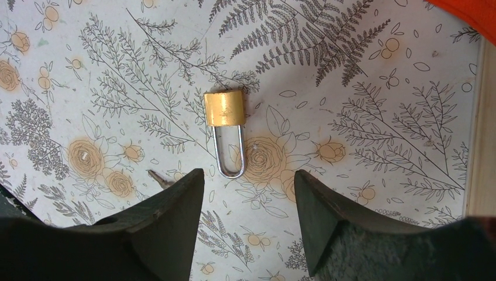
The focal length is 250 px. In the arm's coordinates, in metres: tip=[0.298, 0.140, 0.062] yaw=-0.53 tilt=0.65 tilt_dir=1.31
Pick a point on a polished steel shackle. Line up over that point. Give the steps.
Polished steel shackle: pixel (229, 153)
Going straight down, the gripper lands at: (264, 148)
Offset right in the image ≈ -0.029 m
Offset up in the image ≈ -0.006 m
Image right, in the arm's axes = (cos(yaw), sin(yaw)) = (cos(-0.53), sin(-0.53)) = (0.863, -0.506)
Image up, in the arm's axes = (-sin(yaw), cos(yaw)) = (0.506, 0.863)
Move = offset right × image right + offset up × image up = -0.029 × (0.863, -0.506) + (-0.006) × (0.506, 0.863) = (-0.028, 0.009) m
Target = tip + move = (0.298, 0.140) + (-0.028, 0.009) = (0.270, 0.149) m
Distance to move = √((-0.028)² + 0.009²) = 0.029 m
Lined up before the move (within 0.02 m)? 0.029 ≥ 0.02, so no
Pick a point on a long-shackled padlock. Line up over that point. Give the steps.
Long-shackled padlock: pixel (224, 108)
Going straight down, the gripper lands at: (264, 148)
Offset right in the image ≈ -0.028 m
Offset up in the image ≈ 0.034 m
Image right, in the arm's axes = (cos(yaw), sin(yaw)) = (cos(-0.53), sin(-0.53)) = (0.863, -0.506)
Image up, in the arm's axes = (-sin(yaw), cos(yaw)) = (0.506, 0.863)
Move = offset right × image right + offset up × image up = -0.028 × (0.863, -0.506) + 0.034 × (0.506, 0.863) = (-0.007, 0.044) m
Target = tip + move = (0.298, 0.140) + (-0.007, 0.044) = (0.291, 0.184) m
Distance to move = √((-0.007)² + 0.044²) = 0.045 m
Lined up before the move (within 0.02 m)? 0.045 ≥ 0.02, so no
